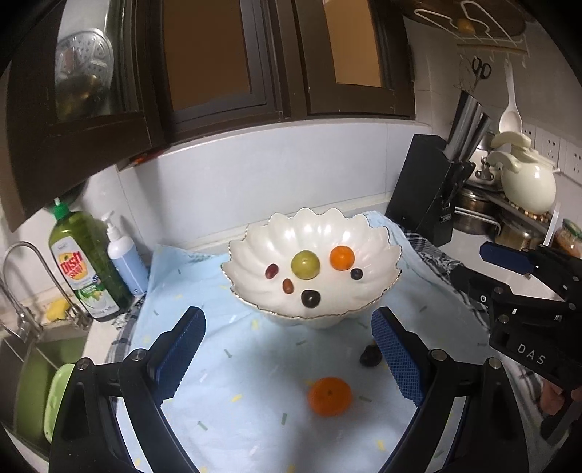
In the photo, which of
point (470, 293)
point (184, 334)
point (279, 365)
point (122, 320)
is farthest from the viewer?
point (122, 320)

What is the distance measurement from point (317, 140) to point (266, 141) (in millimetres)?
103

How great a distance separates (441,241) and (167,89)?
0.715 m

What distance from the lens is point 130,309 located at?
0.342 metres

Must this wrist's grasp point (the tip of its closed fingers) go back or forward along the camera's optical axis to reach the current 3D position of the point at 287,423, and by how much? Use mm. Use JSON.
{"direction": "forward", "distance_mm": 56}

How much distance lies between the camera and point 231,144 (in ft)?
1.199

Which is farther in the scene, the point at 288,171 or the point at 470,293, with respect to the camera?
the point at 288,171

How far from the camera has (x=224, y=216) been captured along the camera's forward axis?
0.434 meters

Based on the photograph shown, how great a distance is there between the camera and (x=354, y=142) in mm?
435

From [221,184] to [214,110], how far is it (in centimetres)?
21.3

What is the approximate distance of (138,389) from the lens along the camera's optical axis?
4.8 cm

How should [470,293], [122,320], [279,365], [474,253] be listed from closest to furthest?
1. [470,293]
2. [279,365]
3. [122,320]
4. [474,253]

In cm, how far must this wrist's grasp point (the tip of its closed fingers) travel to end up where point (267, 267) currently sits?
27.9

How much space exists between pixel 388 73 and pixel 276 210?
1.627 feet

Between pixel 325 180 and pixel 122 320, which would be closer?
pixel 122 320

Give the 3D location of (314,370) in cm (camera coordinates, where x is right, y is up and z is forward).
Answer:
(3.2, -14.9, 24.1)

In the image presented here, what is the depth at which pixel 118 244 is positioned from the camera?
0.321m

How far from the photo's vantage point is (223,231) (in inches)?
17.68

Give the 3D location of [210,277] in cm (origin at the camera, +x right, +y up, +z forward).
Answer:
(-15.0, -5.8, 40.6)

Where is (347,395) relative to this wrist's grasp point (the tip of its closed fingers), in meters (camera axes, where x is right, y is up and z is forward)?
(0.060, -0.117, 0.057)

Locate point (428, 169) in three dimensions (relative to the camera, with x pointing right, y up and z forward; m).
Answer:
(0.265, 0.147, 0.345)

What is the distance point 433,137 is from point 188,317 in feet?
1.647

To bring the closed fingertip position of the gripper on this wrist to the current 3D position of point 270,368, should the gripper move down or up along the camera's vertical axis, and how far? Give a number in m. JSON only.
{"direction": "down", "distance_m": 0.116}

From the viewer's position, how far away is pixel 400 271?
0.883 feet

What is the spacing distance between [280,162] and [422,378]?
417 millimetres

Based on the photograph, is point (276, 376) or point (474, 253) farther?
point (474, 253)

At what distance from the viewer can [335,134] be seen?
41.2cm
